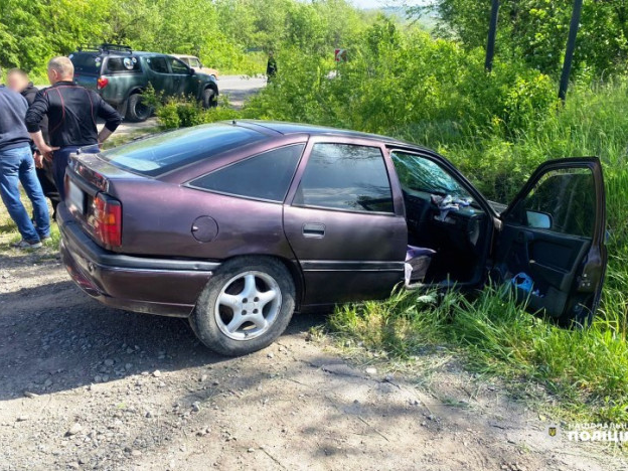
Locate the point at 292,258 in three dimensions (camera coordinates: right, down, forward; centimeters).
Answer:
(-14, 15, 374)

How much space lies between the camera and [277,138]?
12.6 ft

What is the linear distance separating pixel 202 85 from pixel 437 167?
12.8 metres

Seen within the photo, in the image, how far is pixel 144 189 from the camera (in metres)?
3.36

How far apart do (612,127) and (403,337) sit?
4.42m

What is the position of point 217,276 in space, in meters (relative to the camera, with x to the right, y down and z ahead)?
(-0.60, 0.25, 3.51)

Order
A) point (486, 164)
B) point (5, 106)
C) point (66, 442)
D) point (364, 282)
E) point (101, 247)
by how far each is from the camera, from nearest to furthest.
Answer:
point (66, 442) < point (101, 247) < point (364, 282) < point (5, 106) < point (486, 164)

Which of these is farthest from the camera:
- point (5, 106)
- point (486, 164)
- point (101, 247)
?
point (486, 164)

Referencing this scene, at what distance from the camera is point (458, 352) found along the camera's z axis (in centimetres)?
405

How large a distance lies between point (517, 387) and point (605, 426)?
0.54m

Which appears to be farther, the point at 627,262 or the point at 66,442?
the point at 627,262

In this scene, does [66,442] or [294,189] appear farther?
[294,189]

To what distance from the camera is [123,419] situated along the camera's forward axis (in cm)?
308

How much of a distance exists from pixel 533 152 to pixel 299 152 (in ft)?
12.7

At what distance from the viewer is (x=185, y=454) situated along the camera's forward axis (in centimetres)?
282

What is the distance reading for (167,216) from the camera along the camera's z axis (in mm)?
3334

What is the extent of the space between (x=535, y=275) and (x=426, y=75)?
548cm

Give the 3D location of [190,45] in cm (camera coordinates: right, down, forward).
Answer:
(-736, -1133, 3377)

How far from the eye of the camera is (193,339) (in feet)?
13.0

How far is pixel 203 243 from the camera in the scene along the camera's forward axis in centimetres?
341

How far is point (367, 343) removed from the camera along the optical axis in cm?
403

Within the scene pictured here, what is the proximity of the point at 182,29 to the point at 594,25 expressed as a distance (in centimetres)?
2859
